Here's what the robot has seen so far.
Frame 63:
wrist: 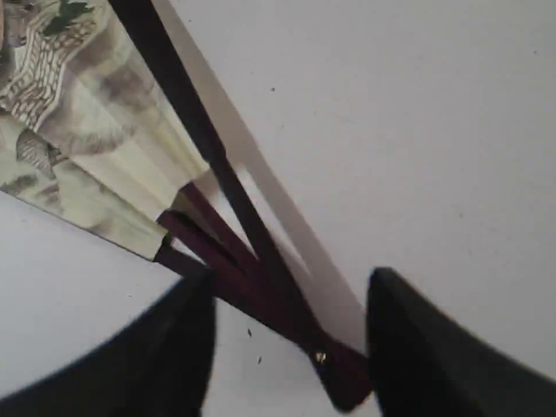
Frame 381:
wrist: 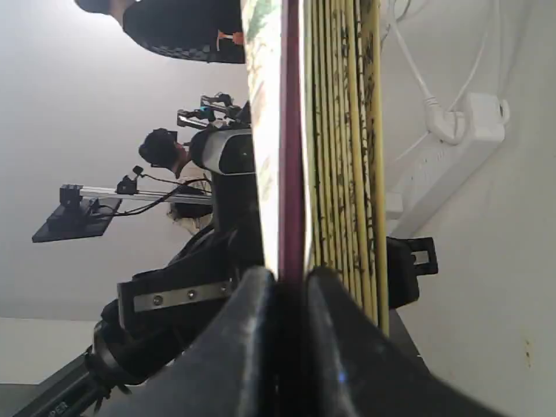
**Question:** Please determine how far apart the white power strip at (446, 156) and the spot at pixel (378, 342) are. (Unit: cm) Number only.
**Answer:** 49.7

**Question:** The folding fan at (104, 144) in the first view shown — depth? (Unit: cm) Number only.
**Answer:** 33.5

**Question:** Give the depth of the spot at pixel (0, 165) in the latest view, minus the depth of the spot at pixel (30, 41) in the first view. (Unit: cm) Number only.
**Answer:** 327.0

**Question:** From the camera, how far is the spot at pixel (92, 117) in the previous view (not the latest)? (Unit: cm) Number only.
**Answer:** 33.7

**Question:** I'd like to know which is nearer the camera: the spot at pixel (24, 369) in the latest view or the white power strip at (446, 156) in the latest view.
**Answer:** white power strip at (446, 156) in the latest view

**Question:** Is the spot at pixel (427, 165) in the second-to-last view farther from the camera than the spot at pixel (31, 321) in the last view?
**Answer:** no

